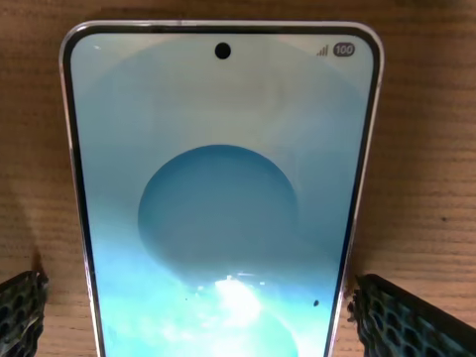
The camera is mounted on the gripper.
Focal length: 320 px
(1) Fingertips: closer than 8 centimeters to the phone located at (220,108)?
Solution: Yes.
